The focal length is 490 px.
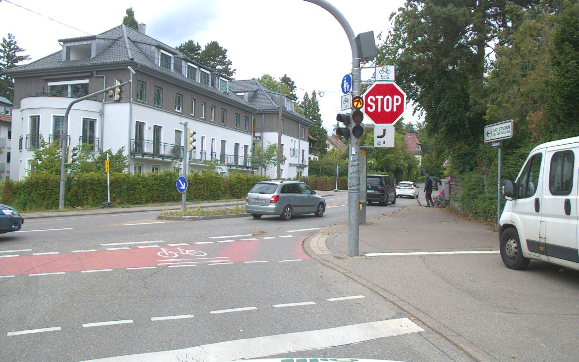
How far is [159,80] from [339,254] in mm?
32857

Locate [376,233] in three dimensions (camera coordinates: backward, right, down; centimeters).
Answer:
(-1415, 239, 153)

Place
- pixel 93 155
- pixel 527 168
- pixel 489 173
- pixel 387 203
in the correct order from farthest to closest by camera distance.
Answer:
pixel 93 155 → pixel 387 203 → pixel 489 173 → pixel 527 168

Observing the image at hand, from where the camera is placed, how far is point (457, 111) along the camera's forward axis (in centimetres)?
1976

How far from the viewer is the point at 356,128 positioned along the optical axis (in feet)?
32.8

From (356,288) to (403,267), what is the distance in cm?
198

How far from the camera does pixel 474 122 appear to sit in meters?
21.1

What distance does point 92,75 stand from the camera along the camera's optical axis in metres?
37.5

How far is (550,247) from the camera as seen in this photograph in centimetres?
763

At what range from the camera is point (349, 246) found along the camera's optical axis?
11.3m

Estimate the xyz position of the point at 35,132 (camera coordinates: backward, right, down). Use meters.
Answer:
(-36.21, -19.26, -3.22)

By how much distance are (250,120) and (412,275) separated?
48065mm

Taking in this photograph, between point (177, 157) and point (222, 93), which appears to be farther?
point (222, 93)

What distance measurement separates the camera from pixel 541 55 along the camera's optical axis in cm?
1416

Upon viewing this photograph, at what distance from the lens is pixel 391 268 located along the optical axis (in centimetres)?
860

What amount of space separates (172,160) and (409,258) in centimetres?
3231

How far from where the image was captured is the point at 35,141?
3598cm

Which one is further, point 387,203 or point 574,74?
point 387,203

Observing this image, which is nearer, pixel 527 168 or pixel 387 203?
pixel 527 168

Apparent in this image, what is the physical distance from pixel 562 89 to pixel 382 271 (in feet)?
21.8

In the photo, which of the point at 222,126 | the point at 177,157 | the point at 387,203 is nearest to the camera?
the point at 387,203

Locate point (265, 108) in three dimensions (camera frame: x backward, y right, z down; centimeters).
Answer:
(-6060, -363, -825)

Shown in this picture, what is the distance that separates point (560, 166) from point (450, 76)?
46.7 ft
